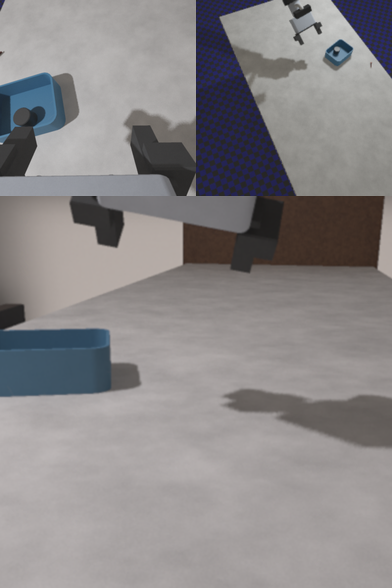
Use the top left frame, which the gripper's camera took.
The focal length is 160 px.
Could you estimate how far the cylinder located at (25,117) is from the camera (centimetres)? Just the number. 24.1
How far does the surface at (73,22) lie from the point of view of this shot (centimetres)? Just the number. 33.7
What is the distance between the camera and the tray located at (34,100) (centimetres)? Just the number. 27.8
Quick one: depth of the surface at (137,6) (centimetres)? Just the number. 32.5
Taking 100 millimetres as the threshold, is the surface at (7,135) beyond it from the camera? Yes.
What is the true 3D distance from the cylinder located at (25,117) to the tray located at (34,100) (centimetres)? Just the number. 4.5
